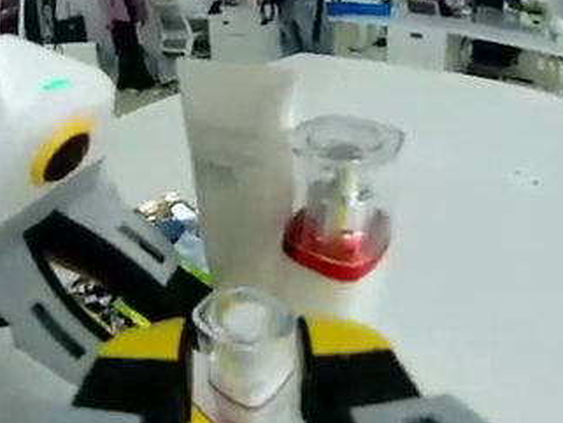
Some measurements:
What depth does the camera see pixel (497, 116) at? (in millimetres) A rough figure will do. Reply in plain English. From the lens, pixel (497, 116) is about 606 millimeters away.
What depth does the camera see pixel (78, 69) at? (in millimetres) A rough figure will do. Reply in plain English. From the lens, pixel (78, 69) is about 103 millimeters away.
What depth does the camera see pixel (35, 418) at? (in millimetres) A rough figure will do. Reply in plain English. From the lens, pixel (35, 418) is about 172 millimeters away.
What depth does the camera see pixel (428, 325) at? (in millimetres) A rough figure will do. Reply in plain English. From the lens, pixel (428, 325) is about 248 millimeters away.
